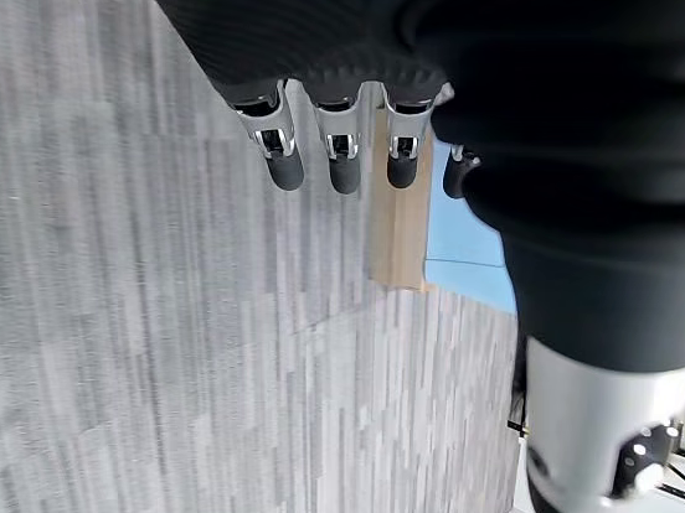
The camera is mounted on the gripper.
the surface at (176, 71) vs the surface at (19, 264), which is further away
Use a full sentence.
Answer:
Comparing how far the surface at (176, 71) and the surface at (19, 264) are from the camera, the farther is the surface at (176, 71).
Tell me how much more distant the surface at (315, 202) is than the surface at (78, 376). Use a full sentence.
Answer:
Relative to the camera, the surface at (315, 202) is deeper than the surface at (78, 376) by 25.3 cm.
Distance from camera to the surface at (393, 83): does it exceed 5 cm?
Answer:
Yes.
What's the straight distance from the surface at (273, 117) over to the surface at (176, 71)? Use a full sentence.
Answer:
The distance of the surface at (273, 117) from the surface at (176, 71) is about 49.5 cm.
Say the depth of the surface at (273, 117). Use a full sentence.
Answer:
As far as I can tell, the surface at (273, 117) is 13.1 cm from the camera.
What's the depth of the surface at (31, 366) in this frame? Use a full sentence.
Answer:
From the viewpoint of this photo, the surface at (31, 366) is 47.7 cm away.
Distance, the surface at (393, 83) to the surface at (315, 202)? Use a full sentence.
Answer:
distance from the surface at (393, 83) to the surface at (315, 202) is roughly 66.8 cm
